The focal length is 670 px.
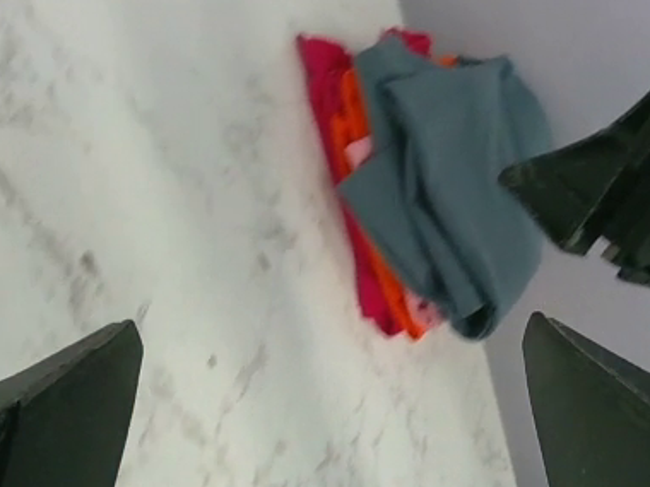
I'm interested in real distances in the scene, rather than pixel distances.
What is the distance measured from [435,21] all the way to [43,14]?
1.526 feet

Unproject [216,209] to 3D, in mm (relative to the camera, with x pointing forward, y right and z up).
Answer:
(421, -68, 21)

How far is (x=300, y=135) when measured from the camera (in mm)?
499

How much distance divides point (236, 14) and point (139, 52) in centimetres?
9.9

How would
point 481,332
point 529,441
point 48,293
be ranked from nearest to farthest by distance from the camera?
point 48,293 → point 481,332 → point 529,441

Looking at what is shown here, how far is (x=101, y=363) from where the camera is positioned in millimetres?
124

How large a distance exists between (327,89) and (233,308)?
0.605 feet

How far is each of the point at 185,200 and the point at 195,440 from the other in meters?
0.139

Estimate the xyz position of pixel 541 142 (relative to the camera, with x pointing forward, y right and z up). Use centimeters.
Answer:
(62.3, 20.2, 9.4)

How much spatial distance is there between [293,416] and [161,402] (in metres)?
0.107

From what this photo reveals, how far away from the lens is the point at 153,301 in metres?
0.371

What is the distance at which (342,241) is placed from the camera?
51.8 cm

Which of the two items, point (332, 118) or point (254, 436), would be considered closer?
point (254, 436)

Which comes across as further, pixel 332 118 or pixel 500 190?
pixel 500 190

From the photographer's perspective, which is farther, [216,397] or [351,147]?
[351,147]

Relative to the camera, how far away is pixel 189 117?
1.367 feet

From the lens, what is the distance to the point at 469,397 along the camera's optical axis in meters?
0.631

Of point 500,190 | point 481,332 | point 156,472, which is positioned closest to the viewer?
point 156,472

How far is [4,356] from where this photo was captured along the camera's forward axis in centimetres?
30.3

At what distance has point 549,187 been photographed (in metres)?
0.352

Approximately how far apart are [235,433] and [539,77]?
1.531 feet

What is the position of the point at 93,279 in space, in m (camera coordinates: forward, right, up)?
(0.345, -0.119, -0.018)

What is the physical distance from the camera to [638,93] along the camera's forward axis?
61.5 cm
